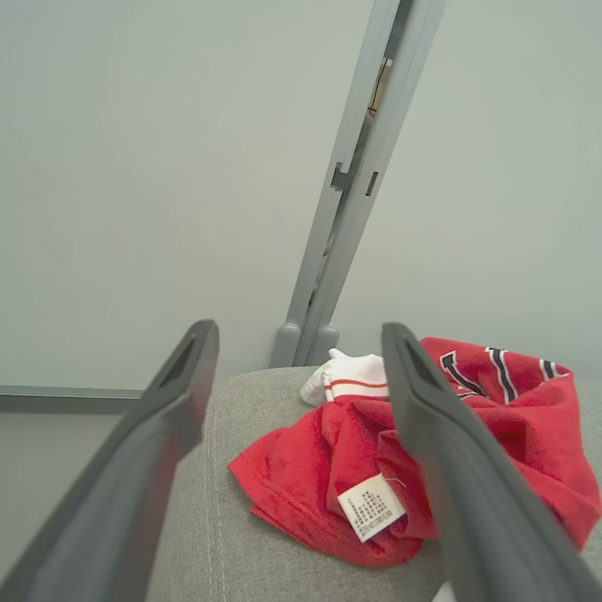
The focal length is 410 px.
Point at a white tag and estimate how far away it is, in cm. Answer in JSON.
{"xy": [372, 507], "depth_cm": 22.0}
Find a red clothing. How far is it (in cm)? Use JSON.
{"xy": [354, 433], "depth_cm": 25.5}
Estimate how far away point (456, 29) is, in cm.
50.0
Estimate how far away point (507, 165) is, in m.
0.608
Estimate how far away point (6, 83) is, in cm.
43.1
